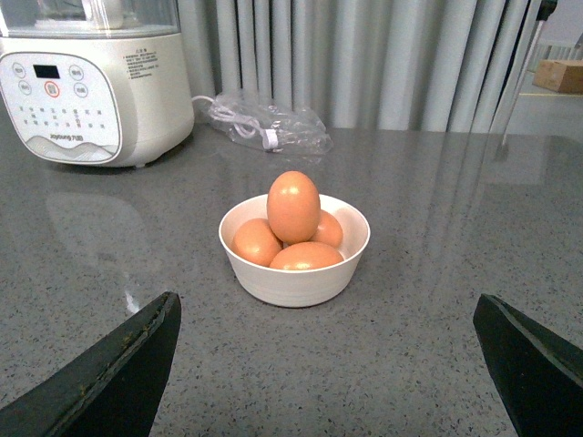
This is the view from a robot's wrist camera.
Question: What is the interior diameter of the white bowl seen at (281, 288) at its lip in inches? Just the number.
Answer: 4.4

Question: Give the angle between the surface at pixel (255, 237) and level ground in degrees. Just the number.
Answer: 11

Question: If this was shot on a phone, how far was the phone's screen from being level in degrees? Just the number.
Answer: 60

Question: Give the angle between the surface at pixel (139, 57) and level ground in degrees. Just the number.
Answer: 86

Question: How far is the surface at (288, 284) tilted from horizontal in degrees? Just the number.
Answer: 74

